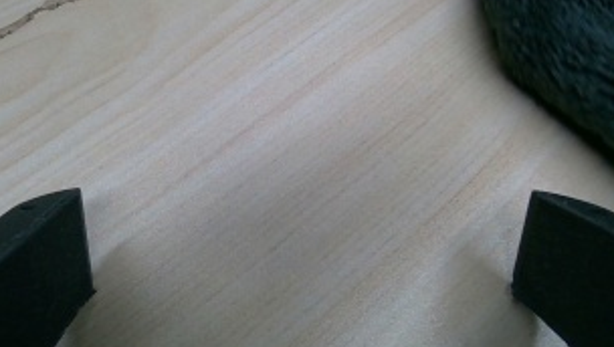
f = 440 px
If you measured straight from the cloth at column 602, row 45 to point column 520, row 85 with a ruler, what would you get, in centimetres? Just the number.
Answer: 2.0
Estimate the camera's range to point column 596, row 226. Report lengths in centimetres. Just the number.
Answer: 7.1
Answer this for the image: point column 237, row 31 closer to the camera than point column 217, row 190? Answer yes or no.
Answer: no
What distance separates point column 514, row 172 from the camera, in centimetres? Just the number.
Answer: 11.8
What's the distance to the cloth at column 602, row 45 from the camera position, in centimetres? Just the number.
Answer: 11.7
